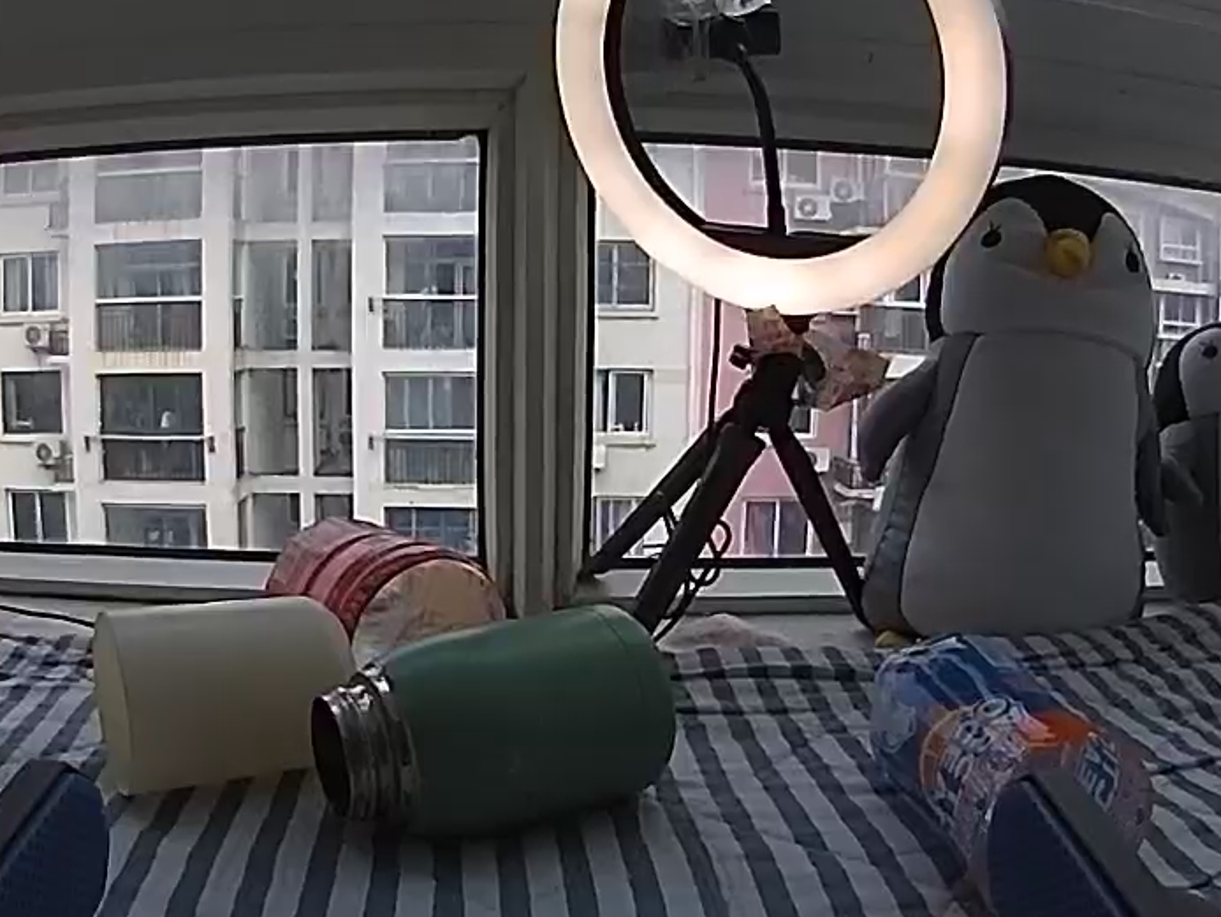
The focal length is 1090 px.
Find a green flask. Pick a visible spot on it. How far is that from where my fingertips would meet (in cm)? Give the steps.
Where the fingertips would meet: pixel (551, 762), depth ~ 12.9 cm
Green flask: pixel (493, 729), depth ~ 37.1 cm
Forward = object depth - fingertip depth = 37.1 - 12.9 = 24.2 cm
Right of the fingertips ~ -1.8 cm
Down from the fingertips ~ 5.6 cm
Straight-line distance = sqrt(forward**2 + right**2 + down**2) = sqrt(24.2**2 + (-1.8)**2 + 5.6**2) = 24.9 cm
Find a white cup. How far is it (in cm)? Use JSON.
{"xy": [199, 689], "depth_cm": 39.8}
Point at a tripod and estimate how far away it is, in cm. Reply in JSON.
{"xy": [708, 474], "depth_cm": 59.4}
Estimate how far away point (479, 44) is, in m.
0.633
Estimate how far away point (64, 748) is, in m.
0.432
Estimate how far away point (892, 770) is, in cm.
38.8
